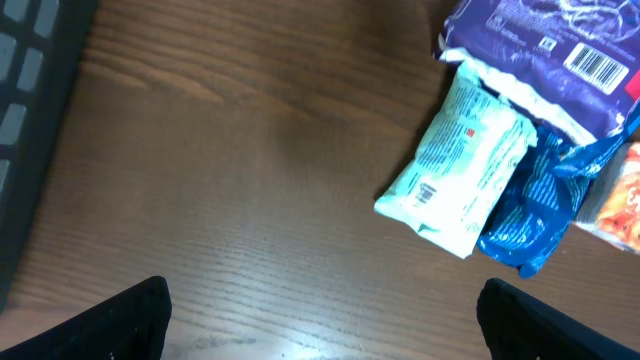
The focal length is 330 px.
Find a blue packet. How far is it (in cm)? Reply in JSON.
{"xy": [541, 200], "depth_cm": 23.9}
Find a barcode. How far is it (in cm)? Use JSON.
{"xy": [590, 64], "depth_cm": 21.9}
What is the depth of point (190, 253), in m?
0.257
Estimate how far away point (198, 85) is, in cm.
25.8
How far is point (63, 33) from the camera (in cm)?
22.1
